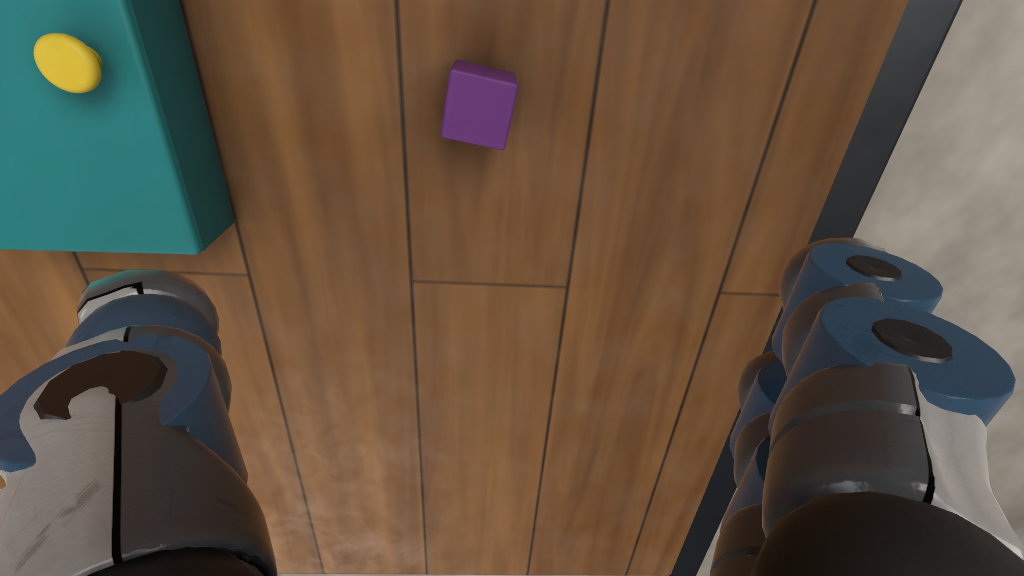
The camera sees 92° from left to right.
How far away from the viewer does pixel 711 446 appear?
486 millimetres

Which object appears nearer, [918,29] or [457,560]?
[918,29]

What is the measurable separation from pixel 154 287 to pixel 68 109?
0.25 metres

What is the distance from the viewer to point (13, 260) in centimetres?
36.0

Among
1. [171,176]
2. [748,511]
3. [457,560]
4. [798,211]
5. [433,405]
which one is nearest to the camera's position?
[748,511]

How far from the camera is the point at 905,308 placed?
0.08 m

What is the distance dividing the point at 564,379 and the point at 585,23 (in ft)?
0.90

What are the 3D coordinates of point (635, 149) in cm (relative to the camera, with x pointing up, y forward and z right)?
(9.2, 33.0, 8.2)

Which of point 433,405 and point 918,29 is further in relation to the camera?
point 433,405

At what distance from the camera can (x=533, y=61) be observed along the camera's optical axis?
300 mm

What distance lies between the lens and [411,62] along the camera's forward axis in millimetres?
298

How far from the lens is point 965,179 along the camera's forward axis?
1.20m

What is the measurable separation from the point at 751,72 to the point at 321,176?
0.927 feet

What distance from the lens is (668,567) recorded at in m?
0.60

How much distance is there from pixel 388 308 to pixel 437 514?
10.46 inches

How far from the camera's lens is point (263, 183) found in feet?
1.10

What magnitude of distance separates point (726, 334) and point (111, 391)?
1.369ft

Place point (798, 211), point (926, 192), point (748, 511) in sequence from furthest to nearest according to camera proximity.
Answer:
point (926, 192), point (798, 211), point (748, 511)

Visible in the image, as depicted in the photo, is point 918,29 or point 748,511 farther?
point 918,29

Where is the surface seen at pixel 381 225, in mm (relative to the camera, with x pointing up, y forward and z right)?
(44, 353, -93)

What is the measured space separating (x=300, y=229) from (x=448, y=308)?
0.12 metres

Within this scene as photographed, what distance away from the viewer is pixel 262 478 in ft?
1.61

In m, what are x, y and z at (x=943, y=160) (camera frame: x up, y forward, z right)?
(0.300, 1.172, 1.016)
